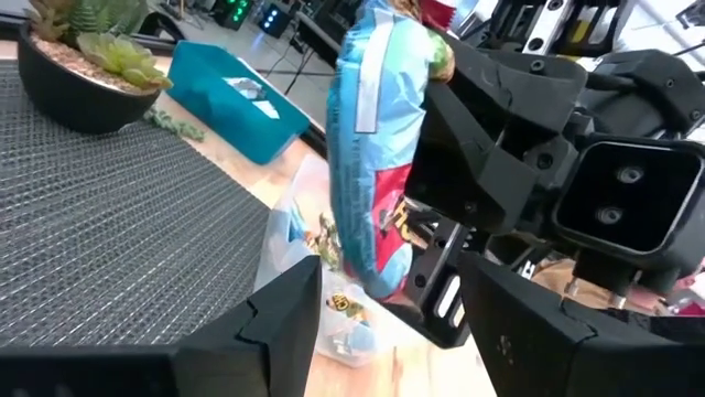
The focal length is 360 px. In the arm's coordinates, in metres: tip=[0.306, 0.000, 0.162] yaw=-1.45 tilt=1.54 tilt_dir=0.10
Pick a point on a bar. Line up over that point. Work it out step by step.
Bar: pixel (375, 156)
Where the gripper would land: (388, 264)
Offset right in the image ≈ -0.027 m
Offset up in the image ≈ -0.008 m, after correcting for the viewing angle (in raw pixels, the point is above the landing spot)
Image right, in the arm's axes = (cos(yaw), sin(yaw)) = (cos(-1.45), sin(-1.45)) = (0.121, -0.993)
Image up, in the arm's axes = (-sin(yaw), cos(yaw)) = (0.993, 0.121)
Move = offset right × image right + offset up × image up = -0.027 × (0.121, -0.993) + (-0.008) × (0.993, 0.121) = (-0.011, 0.026) m
New position = tip + move = (0.306, 0.000) + (-0.011, 0.026) = (0.295, 0.026) m
Distance to move = √((-0.011)² + 0.026²) = 0.028 m
Lined up to begin with (within 0.02 m)? 0.028 ≥ 0.02, so no
